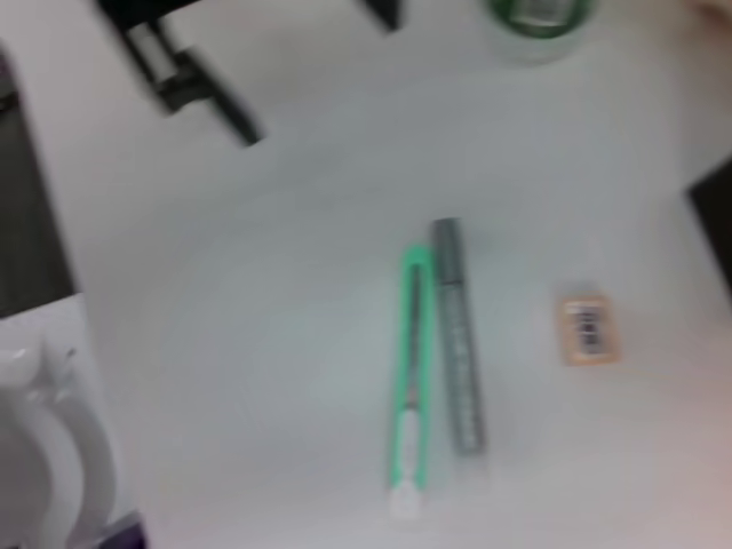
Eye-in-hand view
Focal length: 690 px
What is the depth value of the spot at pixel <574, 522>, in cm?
Around 32.2 cm
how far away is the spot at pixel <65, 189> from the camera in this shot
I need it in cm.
Around 35.8 cm
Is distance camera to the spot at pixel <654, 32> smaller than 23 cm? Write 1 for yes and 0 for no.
0
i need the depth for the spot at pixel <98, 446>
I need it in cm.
Around 69.6 cm
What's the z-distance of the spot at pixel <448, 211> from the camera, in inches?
Around 13.8 in
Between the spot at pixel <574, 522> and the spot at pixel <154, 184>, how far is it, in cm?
Around 26.3 cm
